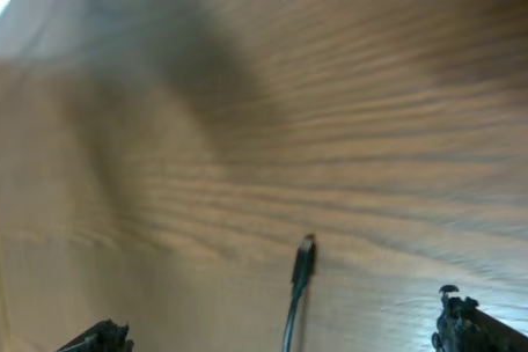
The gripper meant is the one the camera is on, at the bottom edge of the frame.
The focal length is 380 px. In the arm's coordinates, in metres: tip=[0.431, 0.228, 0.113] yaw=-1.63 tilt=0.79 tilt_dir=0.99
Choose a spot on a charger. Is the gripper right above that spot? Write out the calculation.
Charger: at (294, 303)
Going straight down, the gripper lands at: (427, 266)
Offset right in the image ≈ -0.080 m
Offset up in the image ≈ -0.036 m
Image right, in the arm's axes = (cos(yaw), sin(yaw)) = (cos(-1.63), sin(-1.63)) = (-0.059, -0.998)
Image up, in the arm's axes = (-sin(yaw), cos(yaw)) = (0.998, -0.059)
Move = offset right × image right + offset up × image up = -0.080 × (-0.059, -0.998) + (-0.036) × (0.998, -0.059) = (-0.031, 0.082) m
New position = tip + move = (0.431, 0.228) + (-0.031, 0.082) = (0.400, 0.310) m
Distance to move = √((-0.031)² + 0.082²) = 0.088 m
Lined up (within 0.02 m)? 0.088 ≥ 0.02, so no
